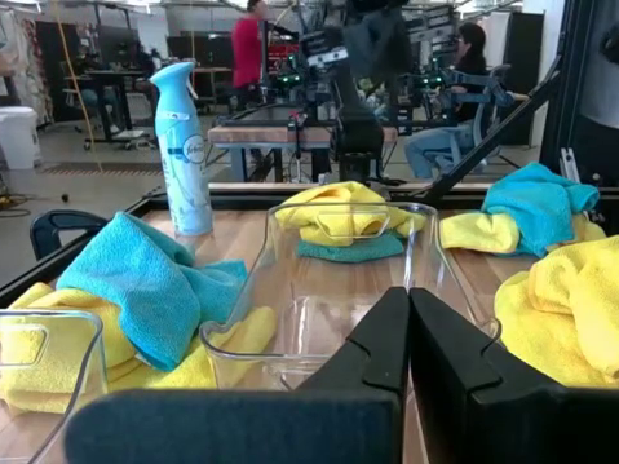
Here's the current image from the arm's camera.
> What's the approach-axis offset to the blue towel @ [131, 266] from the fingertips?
9.3 inches
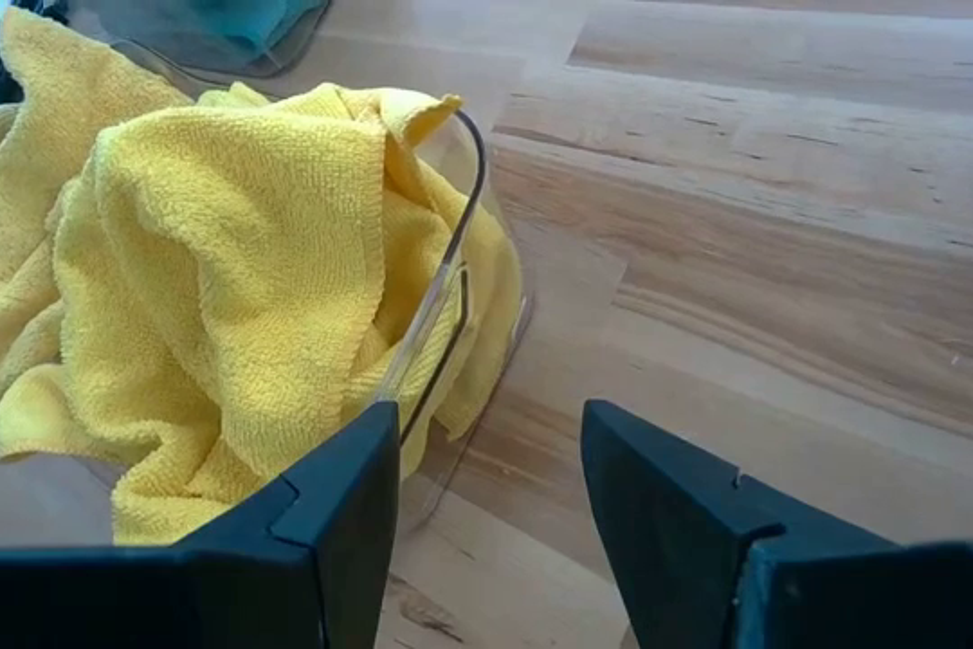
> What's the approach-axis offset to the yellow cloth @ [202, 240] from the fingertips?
2.9 inches
